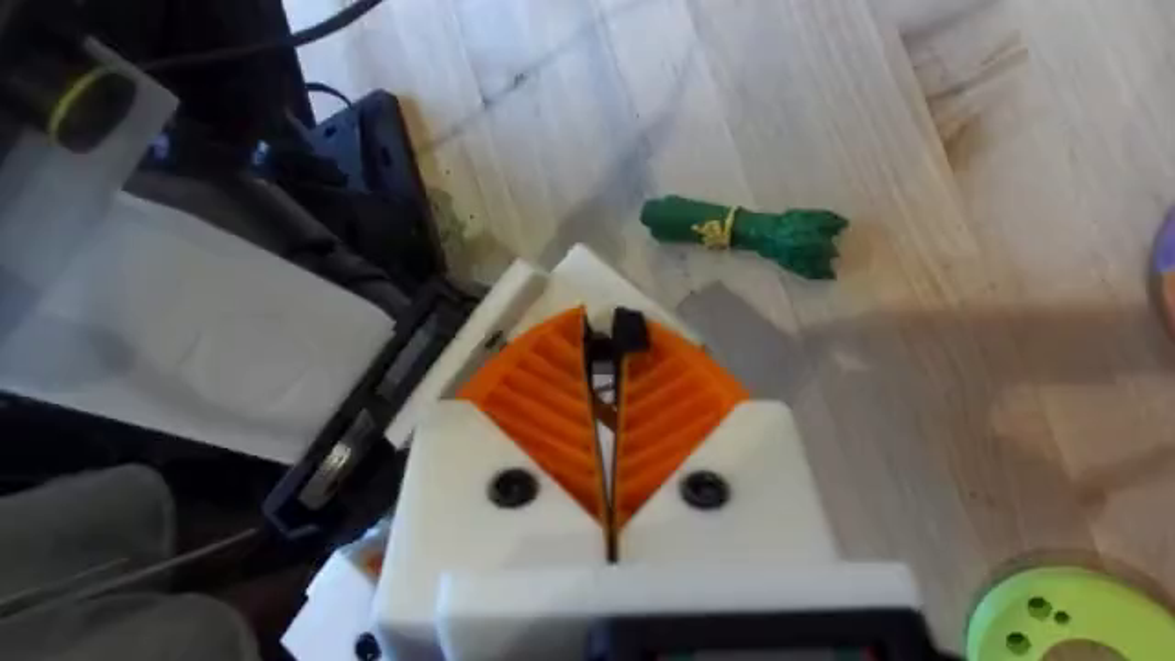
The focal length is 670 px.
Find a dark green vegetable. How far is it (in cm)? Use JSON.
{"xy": [746, 232], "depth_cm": 34.9}
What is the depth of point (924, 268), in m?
0.34
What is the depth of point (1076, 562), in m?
0.31
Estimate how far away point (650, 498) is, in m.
0.14
